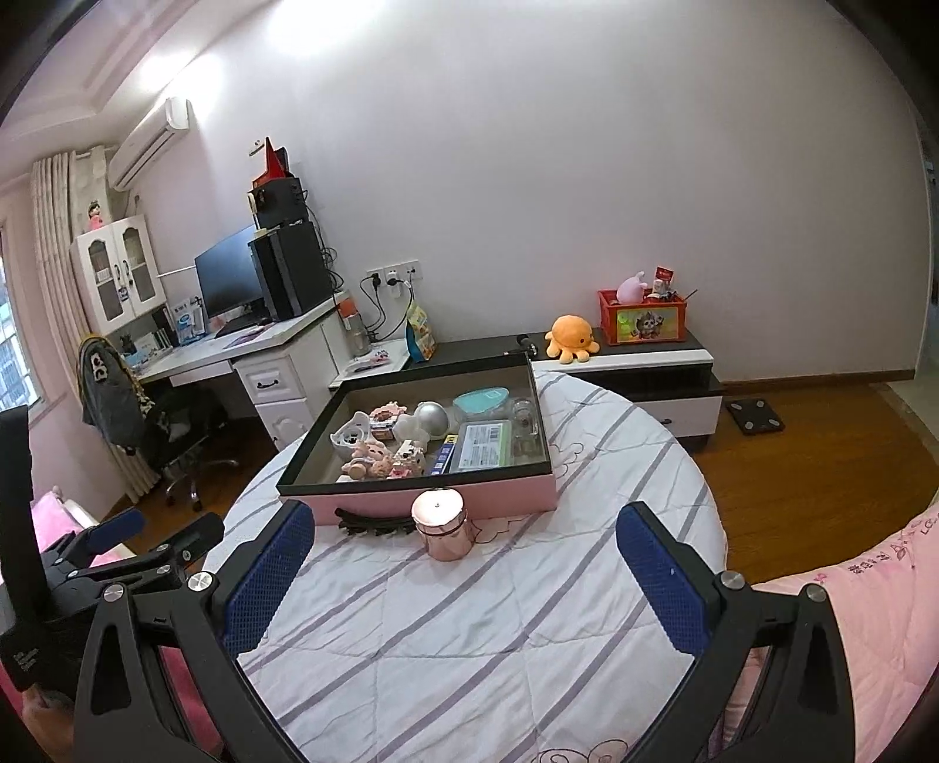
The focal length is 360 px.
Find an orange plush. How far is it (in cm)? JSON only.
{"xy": [572, 335], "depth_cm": 120.1}
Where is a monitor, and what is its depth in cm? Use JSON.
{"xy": [229, 284], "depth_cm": 147.4}
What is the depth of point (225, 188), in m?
1.348
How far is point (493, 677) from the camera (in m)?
0.193
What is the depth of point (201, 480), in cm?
173.4
